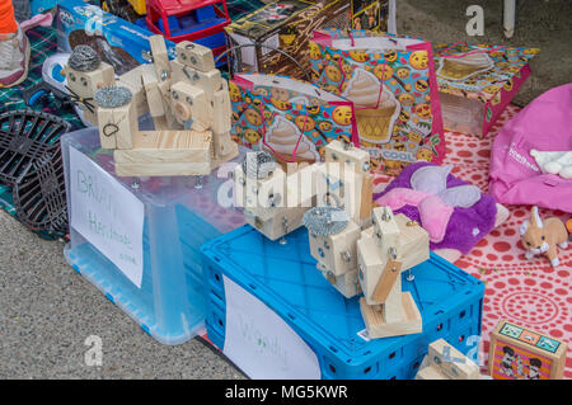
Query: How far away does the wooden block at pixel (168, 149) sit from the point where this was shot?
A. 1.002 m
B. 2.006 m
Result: B
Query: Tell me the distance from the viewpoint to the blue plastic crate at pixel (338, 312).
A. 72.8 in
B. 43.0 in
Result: A
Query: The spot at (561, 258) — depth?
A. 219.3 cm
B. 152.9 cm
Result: A
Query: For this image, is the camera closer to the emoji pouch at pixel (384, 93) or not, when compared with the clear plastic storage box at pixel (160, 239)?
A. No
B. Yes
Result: A
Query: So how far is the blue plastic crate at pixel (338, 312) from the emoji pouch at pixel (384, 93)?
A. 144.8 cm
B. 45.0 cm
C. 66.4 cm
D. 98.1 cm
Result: C
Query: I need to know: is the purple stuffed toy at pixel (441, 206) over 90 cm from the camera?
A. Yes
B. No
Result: A
